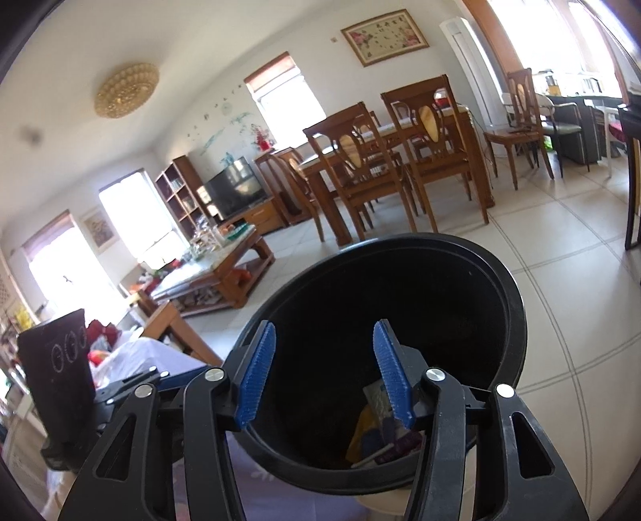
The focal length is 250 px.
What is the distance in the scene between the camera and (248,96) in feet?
9.56

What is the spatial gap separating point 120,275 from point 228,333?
2722 mm

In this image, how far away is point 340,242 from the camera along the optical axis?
211.7cm

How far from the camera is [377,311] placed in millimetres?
324

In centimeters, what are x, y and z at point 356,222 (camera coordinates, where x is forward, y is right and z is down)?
(171.9, 25.0, -32.7)

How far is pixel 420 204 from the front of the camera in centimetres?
203.4

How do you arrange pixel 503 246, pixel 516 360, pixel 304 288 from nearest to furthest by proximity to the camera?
pixel 516 360 → pixel 304 288 → pixel 503 246

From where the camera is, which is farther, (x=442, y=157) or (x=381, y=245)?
(x=442, y=157)

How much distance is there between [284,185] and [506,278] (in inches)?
137.50

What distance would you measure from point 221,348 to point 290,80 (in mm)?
3376

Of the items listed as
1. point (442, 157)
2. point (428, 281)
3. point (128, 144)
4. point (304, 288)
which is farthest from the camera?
point (128, 144)

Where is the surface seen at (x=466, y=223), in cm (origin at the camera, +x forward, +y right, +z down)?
(151.0, 102.3, -32.1)

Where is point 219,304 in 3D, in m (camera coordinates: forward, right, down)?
(2.125, -0.923, 0.325)

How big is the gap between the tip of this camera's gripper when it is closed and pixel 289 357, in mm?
192

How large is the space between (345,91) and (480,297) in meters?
3.38

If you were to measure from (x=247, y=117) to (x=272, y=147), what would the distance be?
2.747 feet

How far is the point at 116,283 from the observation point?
9.435ft

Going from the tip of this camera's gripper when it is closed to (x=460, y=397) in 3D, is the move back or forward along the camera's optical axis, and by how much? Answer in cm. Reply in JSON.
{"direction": "back", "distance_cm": 7.0}

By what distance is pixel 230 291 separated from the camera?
198.0 cm

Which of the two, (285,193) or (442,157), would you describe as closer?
(442,157)

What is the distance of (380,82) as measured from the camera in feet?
8.01

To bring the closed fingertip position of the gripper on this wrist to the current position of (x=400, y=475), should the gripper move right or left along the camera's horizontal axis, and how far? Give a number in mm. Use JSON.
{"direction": "right", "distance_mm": 38}

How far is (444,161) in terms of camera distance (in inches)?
52.19

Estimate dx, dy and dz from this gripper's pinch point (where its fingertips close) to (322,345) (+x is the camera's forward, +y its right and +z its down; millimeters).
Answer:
(198, 1, 67)

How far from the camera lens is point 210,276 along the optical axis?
6.222ft

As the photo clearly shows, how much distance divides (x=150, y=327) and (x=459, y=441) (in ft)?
4.97

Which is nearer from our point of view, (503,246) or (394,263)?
(394,263)
